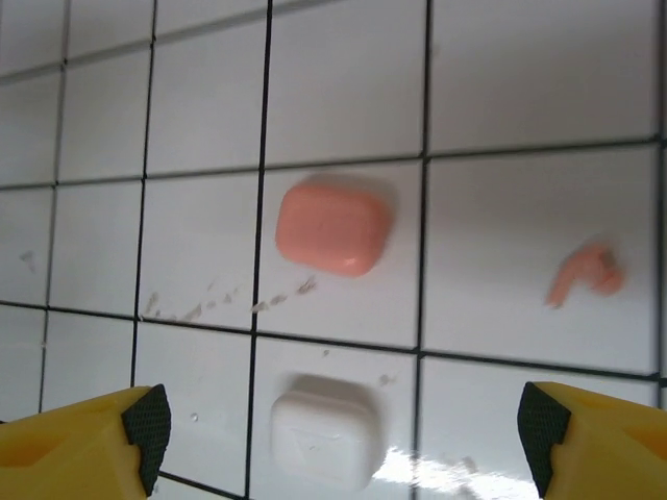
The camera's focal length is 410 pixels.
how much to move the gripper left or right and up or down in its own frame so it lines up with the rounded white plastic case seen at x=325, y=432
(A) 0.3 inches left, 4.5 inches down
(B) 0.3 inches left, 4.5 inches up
(A)

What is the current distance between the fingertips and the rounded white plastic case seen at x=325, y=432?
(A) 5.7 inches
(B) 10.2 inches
(A)

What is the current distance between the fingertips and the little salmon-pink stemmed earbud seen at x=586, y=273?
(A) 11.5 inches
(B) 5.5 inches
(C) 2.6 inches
(B)

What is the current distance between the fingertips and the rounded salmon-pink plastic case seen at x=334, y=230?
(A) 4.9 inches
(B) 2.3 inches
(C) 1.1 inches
(A)

